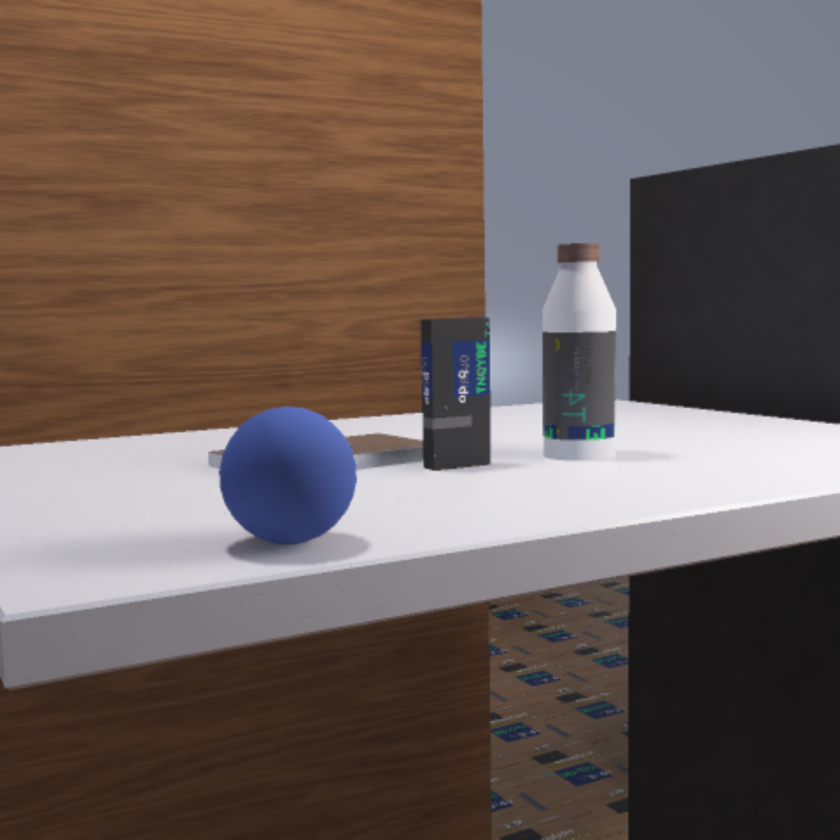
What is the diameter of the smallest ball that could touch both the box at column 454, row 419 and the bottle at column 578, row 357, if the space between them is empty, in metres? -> 0.049
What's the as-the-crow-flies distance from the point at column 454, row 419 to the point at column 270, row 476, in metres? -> 0.265
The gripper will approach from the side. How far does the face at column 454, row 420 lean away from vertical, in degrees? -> 0
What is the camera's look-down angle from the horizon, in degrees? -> 7
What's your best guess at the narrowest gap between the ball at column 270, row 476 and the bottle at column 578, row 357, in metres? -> 0.262
